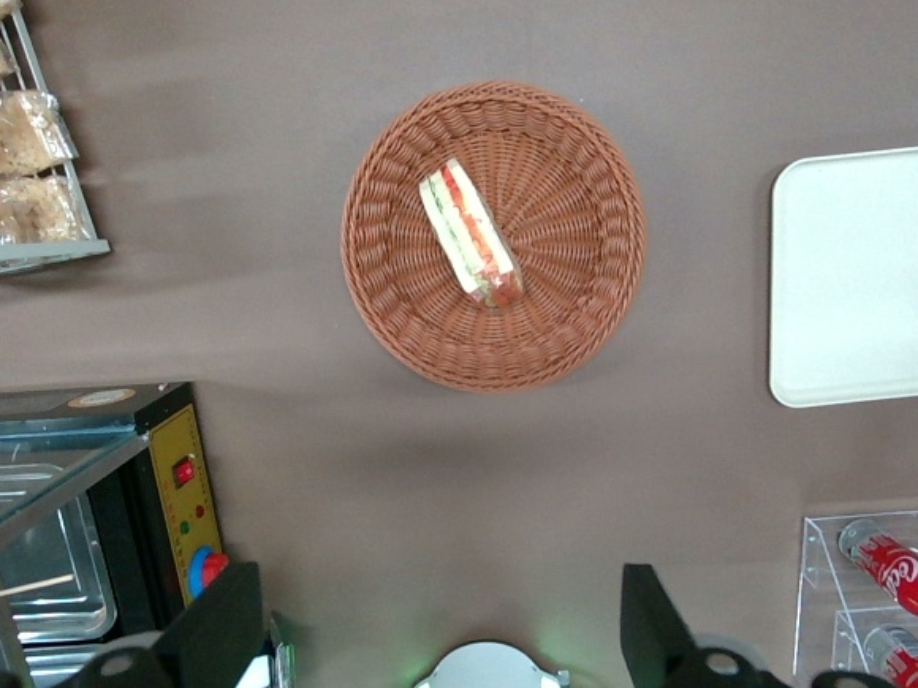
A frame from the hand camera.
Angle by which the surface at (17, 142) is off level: 13°
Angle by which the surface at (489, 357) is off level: 42°
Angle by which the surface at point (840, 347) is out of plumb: 90°
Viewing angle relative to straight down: 12°
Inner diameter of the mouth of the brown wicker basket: 28 cm
